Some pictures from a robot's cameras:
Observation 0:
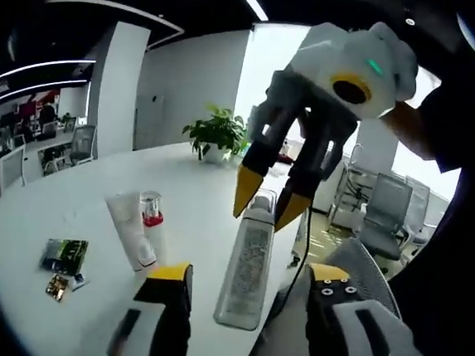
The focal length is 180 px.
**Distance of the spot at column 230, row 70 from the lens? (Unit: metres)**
2.348 m

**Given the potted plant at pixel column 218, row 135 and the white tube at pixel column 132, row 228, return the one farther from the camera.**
the potted plant

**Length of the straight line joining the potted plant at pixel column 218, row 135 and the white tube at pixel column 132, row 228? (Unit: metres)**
0.827 m

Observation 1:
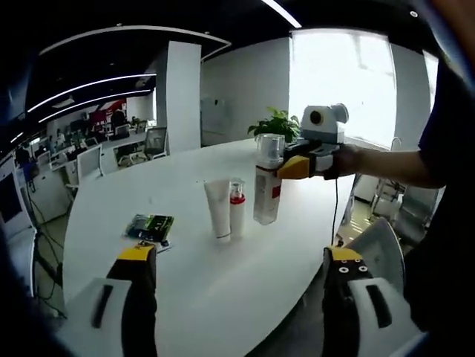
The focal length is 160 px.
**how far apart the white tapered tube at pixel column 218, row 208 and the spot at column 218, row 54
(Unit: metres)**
4.042 m

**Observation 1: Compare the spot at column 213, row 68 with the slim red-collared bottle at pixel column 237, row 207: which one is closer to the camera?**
the slim red-collared bottle at pixel column 237, row 207

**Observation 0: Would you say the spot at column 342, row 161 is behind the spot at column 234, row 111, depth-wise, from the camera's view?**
nope

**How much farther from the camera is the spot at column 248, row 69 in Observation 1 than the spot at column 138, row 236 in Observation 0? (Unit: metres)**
2.316 m

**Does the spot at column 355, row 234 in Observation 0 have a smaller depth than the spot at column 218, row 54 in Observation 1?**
yep

